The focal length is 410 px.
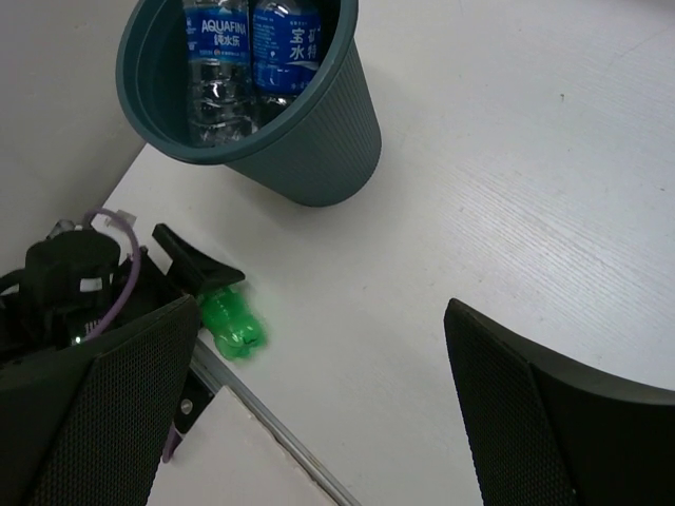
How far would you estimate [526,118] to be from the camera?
1.627 ft

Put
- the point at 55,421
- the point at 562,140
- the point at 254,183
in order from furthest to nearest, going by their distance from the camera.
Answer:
the point at 254,183 → the point at 562,140 → the point at 55,421

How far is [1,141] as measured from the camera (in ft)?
1.87

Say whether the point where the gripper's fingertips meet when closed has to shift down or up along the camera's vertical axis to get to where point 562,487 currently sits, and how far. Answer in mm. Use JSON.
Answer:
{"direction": "down", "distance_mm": 24}

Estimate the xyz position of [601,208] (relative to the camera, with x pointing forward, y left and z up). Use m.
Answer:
(0.453, -0.293, 0.057)

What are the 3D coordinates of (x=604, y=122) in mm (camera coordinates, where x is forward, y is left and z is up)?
(467, -306, 156)

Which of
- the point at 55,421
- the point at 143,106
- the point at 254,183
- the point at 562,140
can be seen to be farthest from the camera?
the point at 254,183

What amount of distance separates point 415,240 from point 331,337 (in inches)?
6.35

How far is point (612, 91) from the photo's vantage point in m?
0.47

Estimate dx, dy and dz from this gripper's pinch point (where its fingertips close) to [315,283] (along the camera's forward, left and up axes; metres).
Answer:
(0.397, 0.023, -0.015)

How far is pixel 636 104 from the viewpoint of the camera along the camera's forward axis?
46.0 cm

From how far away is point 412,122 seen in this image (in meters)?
0.54

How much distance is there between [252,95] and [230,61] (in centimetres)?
3.6

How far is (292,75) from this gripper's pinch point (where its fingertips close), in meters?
0.30

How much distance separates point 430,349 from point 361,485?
0.18 meters

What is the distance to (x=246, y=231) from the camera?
593 millimetres

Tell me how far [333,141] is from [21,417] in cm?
36.5

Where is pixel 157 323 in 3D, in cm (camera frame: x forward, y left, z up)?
(11.7, 5.1, -1.8)

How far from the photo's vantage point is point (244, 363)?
1.833 feet

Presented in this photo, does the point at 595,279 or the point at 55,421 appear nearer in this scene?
the point at 55,421

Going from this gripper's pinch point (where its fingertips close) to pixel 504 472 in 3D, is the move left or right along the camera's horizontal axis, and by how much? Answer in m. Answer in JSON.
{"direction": "right", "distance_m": 0.046}

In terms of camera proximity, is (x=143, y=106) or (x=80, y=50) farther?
(x=80, y=50)

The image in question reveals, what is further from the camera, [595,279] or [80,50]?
[80,50]

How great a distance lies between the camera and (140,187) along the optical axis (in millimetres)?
674

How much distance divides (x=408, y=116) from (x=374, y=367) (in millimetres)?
327

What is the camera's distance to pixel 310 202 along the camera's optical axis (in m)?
0.54
